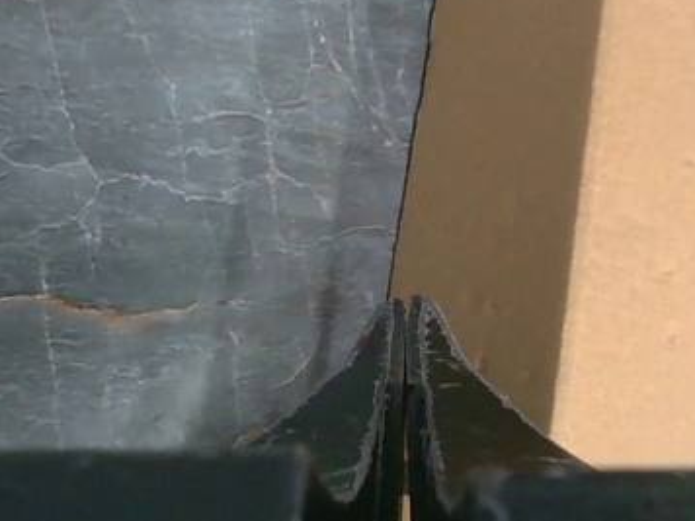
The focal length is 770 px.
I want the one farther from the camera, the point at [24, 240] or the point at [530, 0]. The point at [530, 0].
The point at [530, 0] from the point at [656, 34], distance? About 3.2 centimeters.
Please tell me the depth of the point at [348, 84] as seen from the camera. About 19.7 centimeters.
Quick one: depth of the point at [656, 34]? About 17.5 centimeters.
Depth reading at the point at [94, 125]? About 16.1 centimeters.
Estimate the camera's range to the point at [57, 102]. About 15.6 centimeters.
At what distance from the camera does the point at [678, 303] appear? About 18.3 centimeters.
